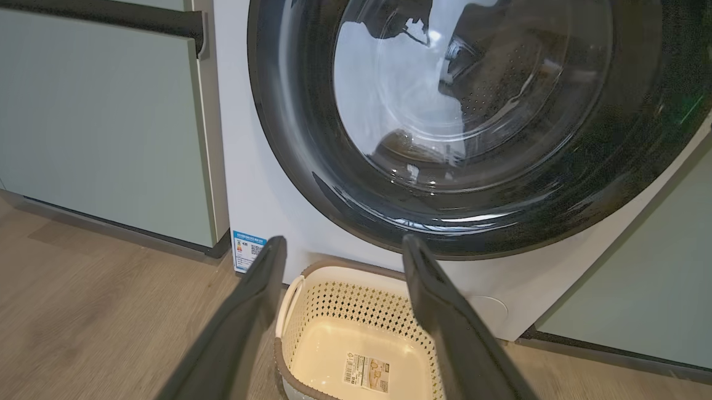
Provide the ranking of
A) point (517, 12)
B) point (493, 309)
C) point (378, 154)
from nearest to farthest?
point (517, 12)
point (378, 154)
point (493, 309)

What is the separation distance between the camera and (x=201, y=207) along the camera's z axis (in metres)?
0.53

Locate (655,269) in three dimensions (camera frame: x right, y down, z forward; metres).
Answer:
(0.451, 0.106, 0.452)

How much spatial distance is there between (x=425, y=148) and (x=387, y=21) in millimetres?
164

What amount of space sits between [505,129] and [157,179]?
547 millimetres

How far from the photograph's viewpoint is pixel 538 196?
386mm

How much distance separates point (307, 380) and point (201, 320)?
240 mm

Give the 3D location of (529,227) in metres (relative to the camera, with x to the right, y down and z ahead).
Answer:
(0.227, 0.036, 0.401)

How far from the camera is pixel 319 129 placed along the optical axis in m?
0.40

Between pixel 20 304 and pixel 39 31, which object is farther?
pixel 20 304

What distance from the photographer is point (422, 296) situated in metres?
0.08

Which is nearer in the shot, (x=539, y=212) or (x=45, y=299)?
(x=539, y=212)

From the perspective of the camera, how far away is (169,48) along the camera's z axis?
370 mm

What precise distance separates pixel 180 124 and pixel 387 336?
0.52 m

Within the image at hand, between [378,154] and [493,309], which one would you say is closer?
[378,154]

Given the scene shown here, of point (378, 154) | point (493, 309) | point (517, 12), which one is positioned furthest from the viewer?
point (493, 309)

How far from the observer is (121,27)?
0.36 m

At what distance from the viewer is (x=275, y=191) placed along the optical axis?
1.578 feet

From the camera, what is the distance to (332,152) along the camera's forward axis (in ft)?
1.35

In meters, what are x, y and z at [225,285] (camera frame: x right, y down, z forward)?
(-0.284, 0.186, 0.642)

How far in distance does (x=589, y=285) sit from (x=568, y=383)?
0.819 feet

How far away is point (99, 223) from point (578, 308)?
105.4 centimetres

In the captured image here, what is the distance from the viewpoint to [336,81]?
37.8 cm
